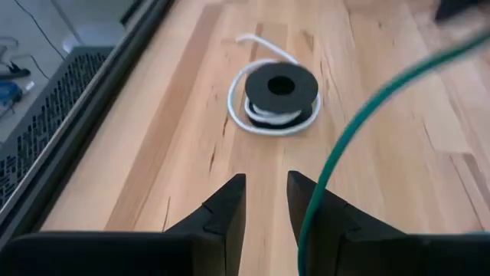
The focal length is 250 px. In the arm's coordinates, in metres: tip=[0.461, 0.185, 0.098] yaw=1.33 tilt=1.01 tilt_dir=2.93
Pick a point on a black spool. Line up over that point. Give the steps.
Black spool: pixel (281, 84)
Where the gripper would land: (267, 244)
Offset right in the image ≈ 0.020 m
Offset up in the image ≈ 0.139 m
Image right, in the arm's axes = (cos(yaw), sin(yaw)) = (cos(1.33), sin(1.33)) = (0.238, 0.971)
Image up, in the arm's axes = (-sin(yaw), cos(yaw)) = (-0.971, 0.238)
Move = offset right · image right + offset up · image up = 0.020 · (0.238, 0.971) + 0.139 · (-0.971, 0.238) = (-0.130, 0.053) m
New position = tip + move = (0.461, 0.185) + (-0.130, 0.053) = (0.331, 0.238) m
Length of the move = √((-0.130)² + 0.053²) = 0.140 m
Already lined up (within 0.02 m)? 0.140 ≥ 0.02, so no
